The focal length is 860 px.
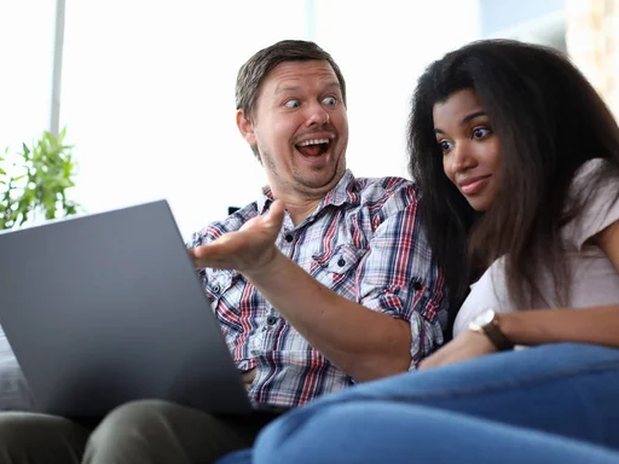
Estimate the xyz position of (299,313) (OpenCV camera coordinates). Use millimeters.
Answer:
(-15, 121, 1274)

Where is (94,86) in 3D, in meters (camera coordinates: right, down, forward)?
(-0.92, -0.63, 3.71)

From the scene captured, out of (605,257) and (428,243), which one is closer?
(605,257)

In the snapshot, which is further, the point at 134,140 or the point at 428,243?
the point at 134,140

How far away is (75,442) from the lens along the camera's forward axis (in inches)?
49.6

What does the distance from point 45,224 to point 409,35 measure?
12.9 ft

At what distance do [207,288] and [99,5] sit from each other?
2.49 metres

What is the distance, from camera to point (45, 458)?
1.22m

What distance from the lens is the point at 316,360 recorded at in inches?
55.5

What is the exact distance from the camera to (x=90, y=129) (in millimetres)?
3664

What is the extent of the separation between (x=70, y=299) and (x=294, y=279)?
1.05ft

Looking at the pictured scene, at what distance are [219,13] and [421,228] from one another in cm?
298

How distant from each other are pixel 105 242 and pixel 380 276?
53 centimetres

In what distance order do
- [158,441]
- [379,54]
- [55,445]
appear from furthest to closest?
[379,54], [55,445], [158,441]

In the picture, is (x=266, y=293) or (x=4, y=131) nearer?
(x=266, y=293)

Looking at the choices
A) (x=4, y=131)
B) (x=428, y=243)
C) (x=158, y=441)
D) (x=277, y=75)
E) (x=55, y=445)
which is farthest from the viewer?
(x=4, y=131)

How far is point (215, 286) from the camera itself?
5.35 ft

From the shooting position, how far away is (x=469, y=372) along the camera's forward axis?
817mm

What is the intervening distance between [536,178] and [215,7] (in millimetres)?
3239

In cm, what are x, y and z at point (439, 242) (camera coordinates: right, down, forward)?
(22, 2, 145)

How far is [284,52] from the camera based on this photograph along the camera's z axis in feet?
5.81

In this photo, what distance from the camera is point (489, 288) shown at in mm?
1259

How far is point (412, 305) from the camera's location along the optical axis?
1385 mm
